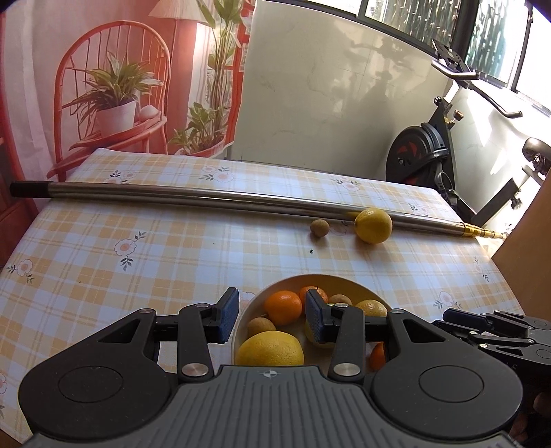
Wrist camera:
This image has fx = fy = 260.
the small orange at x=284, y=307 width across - 0.04 m
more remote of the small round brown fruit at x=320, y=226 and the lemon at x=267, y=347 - the small round brown fruit
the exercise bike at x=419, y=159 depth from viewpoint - 1.12 m
